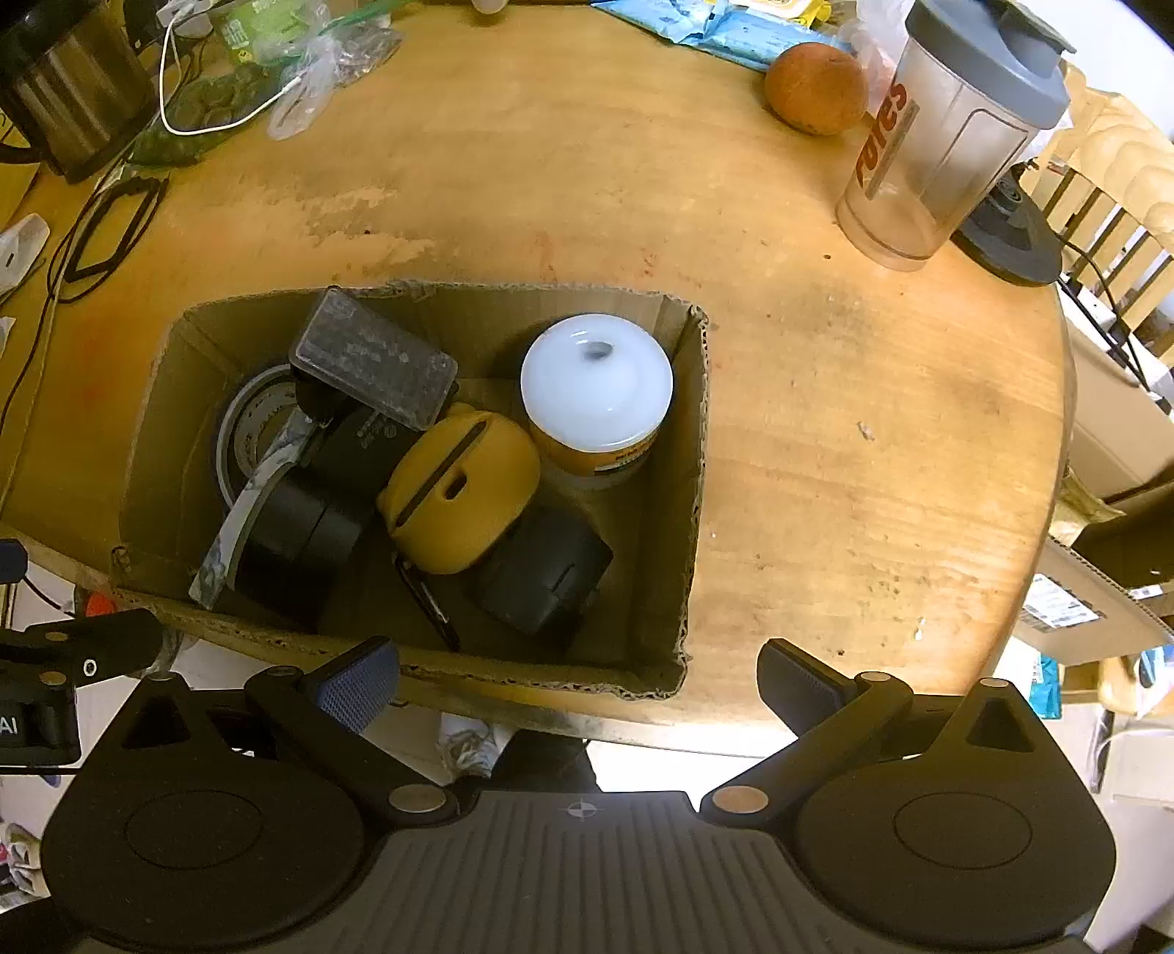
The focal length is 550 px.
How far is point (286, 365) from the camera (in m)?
0.23
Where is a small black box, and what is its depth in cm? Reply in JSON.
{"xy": [543, 572], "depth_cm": 19.9}
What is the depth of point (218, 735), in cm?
6.1
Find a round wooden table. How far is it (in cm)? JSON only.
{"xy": [844, 454], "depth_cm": 25.7}
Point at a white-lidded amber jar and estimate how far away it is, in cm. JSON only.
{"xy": [595, 390], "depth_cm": 19.2}
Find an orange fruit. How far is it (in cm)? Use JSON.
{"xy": [815, 89], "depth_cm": 27.4}
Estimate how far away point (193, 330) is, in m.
0.20
